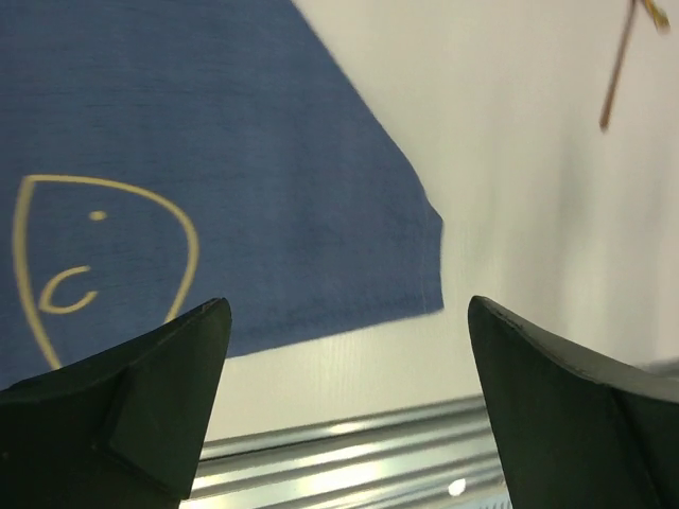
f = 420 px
### Should a rope on the cloth at column 212, row 138 be pulled rightwards to centre it in the frame?
(A) no (B) yes
B

### Suppose the image is mirrored so that its left and right trade places. Is the cloth at column 212, row 138 then on the right or left side?
(A) left (B) right
B

